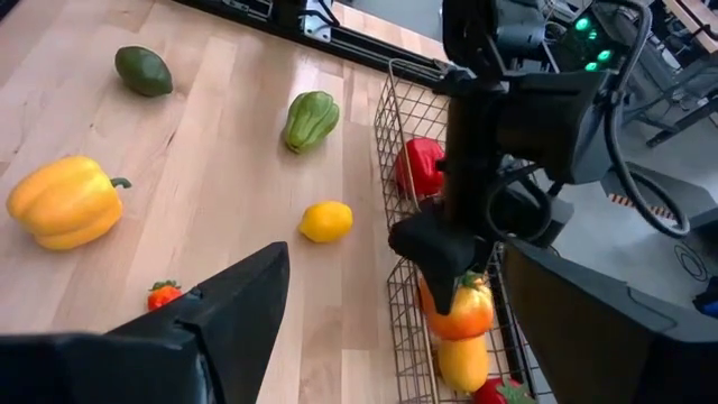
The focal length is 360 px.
### What distance is point x=367, y=97 from the camera at?
67.5 centimeters

### How far away does point x=669, y=145 sit from the point where this was shot?
331.6 centimeters

### distance from point x=311, y=107 to the basket located at x=454, y=294?
32.7 centimeters

